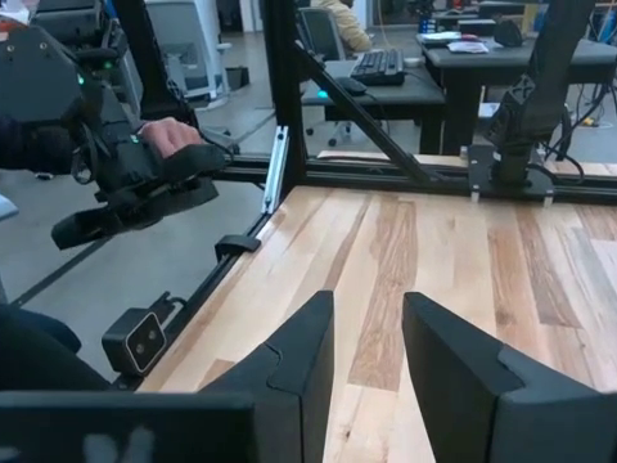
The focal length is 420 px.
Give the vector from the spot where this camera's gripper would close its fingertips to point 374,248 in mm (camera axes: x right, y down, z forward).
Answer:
(74, 4, 450)

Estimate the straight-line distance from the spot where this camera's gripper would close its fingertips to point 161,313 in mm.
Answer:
363

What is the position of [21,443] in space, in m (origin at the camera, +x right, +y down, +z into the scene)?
(-0.025, 0.019, 0.038)

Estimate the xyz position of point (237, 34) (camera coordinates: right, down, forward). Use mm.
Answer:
(-912, -2541, 5416)

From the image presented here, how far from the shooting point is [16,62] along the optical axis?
1.139 feet

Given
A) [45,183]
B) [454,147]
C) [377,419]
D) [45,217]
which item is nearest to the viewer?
[377,419]

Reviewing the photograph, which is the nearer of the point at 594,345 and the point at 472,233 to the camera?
the point at 594,345

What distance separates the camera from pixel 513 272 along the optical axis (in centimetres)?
49.1

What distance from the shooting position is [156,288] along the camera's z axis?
77.60 inches

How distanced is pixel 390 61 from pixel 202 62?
92.32 inches

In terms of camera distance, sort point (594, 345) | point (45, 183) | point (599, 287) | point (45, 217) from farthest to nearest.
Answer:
point (45, 183)
point (45, 217)
point (599, 287)
point (594, 345)

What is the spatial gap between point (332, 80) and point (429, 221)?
27.3 centimetres

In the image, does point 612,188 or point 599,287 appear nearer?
point 599,287

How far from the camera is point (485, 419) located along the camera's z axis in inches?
2.41

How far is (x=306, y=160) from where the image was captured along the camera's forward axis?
2.448 ft

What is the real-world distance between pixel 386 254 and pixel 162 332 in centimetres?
28.6

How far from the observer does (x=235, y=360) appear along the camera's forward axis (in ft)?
1.329

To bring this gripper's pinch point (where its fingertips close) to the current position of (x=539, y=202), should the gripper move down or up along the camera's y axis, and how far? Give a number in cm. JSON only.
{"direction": "up", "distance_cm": 6.5}

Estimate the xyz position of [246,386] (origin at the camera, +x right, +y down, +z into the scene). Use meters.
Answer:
(-0.009, 0.022, 0.060)

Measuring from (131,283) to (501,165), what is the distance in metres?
1.823

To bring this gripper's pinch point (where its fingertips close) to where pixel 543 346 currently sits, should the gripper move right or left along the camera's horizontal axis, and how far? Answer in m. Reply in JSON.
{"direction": "right", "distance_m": 0.210}

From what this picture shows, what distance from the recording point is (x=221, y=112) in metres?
3.782

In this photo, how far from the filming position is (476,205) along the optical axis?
64.3 centimetres

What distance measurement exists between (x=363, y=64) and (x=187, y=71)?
7.782 ft

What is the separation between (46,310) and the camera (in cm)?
189.0

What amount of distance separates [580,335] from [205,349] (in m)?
0.373

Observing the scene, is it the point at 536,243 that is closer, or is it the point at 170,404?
the point at 170,404
